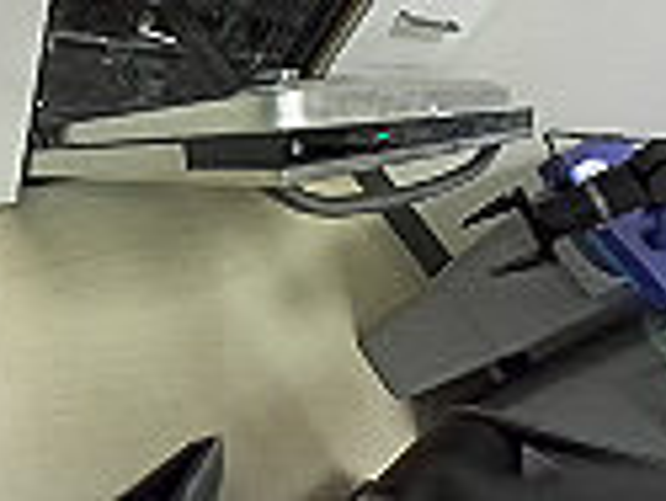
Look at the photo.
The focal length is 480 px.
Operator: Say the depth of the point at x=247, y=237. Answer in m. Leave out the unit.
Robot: 1.32
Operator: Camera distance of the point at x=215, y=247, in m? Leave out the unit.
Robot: 1.24
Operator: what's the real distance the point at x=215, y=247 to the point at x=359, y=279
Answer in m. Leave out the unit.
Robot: 0.43
